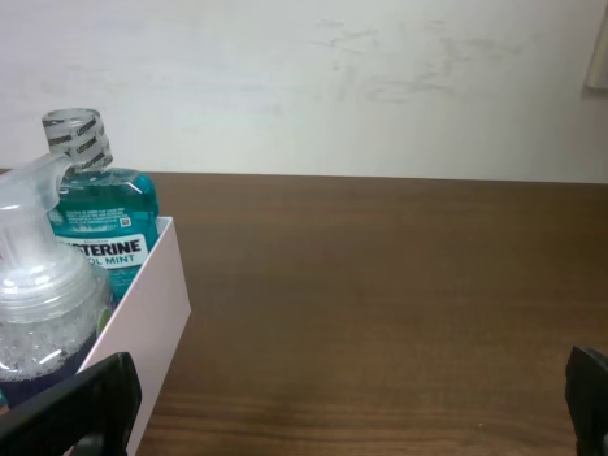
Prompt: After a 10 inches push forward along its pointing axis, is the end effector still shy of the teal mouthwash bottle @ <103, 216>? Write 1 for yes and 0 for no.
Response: 0

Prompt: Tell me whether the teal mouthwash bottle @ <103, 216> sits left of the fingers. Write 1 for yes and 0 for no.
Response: 1

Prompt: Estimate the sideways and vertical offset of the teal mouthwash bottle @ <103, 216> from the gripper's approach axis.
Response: left: 6.3 inches, down: 1.6 inches

